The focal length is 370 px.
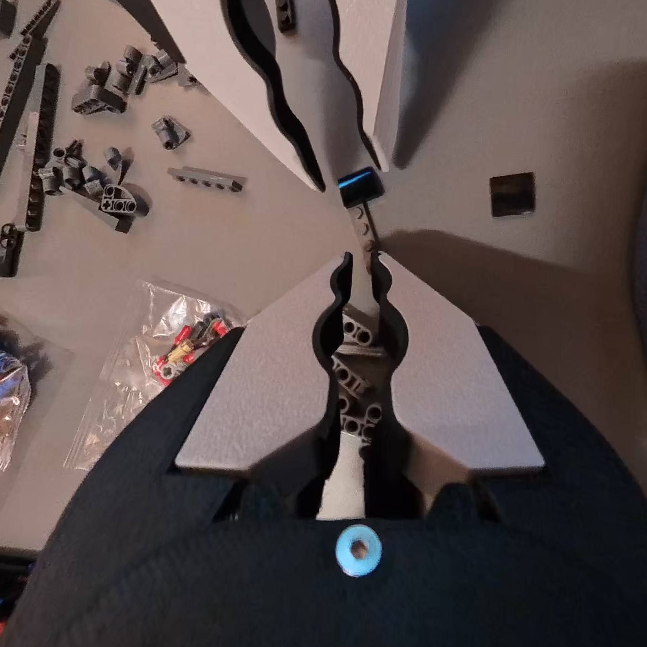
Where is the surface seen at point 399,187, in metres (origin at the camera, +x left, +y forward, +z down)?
(-0.035, 0.161, -0.063)

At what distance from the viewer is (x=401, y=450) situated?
0.071m

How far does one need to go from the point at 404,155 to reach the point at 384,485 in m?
0.146

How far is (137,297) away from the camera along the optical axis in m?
0.208

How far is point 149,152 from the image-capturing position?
209mm

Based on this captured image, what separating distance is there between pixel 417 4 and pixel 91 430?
10.62 inches

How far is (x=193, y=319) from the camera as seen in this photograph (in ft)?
0.638

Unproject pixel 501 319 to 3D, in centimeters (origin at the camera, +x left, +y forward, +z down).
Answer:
(-7.4, 14.6, -0.2)

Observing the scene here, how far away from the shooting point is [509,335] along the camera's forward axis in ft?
0.474

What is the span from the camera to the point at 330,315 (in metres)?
0.101

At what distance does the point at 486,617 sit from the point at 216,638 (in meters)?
0.031

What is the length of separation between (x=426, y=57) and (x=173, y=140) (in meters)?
0.135

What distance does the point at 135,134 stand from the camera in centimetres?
21.3

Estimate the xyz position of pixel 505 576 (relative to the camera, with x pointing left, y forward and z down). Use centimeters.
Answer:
(-2.3, 4.7, 3.2)

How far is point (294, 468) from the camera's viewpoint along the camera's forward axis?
0.072 metres

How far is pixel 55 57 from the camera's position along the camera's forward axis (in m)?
0.236

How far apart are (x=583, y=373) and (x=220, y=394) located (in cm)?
13.4
